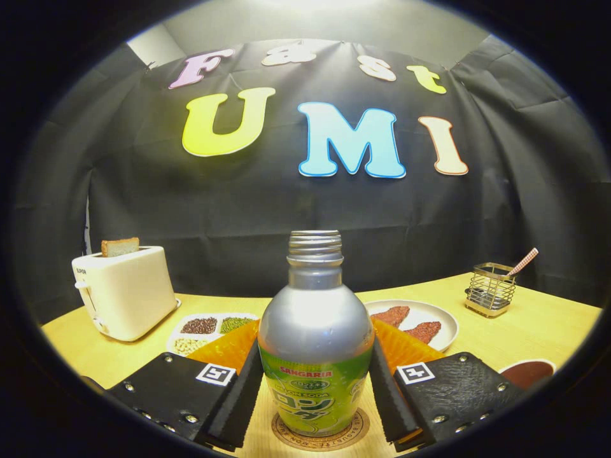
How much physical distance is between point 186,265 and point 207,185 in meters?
0.263

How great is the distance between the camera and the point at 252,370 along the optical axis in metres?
0.079

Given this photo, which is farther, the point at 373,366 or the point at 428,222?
the point at 428,222

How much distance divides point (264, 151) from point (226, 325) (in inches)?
19.20

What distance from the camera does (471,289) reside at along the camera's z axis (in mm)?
312

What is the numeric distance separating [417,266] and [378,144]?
44.5 cm

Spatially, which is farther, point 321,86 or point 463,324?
point 321,86

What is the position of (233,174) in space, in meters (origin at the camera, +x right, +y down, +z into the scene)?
(-0.197, -0.170, 0.526)

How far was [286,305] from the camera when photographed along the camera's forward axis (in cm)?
9.6

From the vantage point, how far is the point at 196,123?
1.694 feet

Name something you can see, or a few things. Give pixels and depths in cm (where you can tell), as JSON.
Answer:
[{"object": "wire holder", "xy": [491, 289]}, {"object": "cream toaster", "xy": [123, 292]}, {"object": "round cork coaster", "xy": [286, 430]}, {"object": "white plate", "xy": [445, 331], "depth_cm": 23.2}, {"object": "cup", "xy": [529, 372]}, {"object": "silver metal bottle", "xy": [316, 318], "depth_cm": 8.7}]

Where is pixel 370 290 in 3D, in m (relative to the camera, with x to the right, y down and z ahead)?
(0.185, 0.200, 0.551)

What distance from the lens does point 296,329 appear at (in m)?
0.085

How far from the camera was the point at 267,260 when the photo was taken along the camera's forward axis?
1.737ft

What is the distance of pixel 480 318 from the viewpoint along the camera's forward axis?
0.241 m

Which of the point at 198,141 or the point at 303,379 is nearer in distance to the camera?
the point at 303,379

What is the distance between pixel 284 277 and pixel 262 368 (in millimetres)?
443

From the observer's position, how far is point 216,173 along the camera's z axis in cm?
52.3
